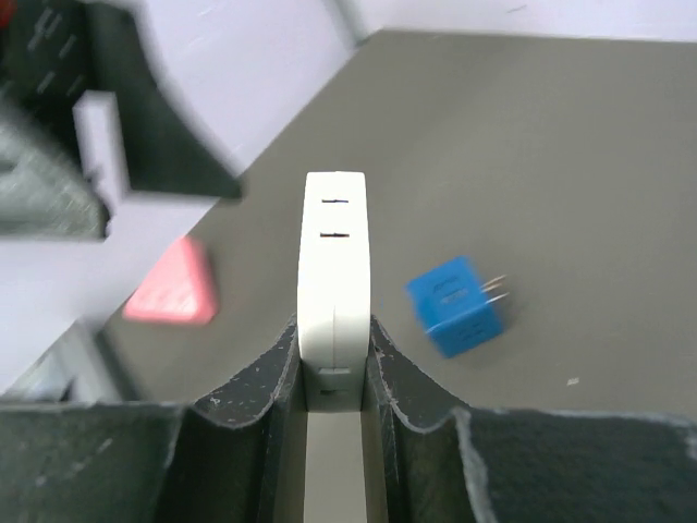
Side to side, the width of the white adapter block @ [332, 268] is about 1.7 centimeters.
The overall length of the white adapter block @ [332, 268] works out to 6.5 centimeters.
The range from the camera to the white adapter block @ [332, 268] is 9.8 centimeters.
